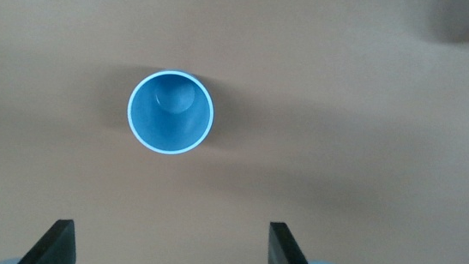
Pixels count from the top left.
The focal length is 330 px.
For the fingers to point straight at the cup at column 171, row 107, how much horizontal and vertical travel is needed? Left 1.9 centimeters, up 3.3 centimeters.
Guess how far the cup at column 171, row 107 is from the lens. 41.3 centimeters.
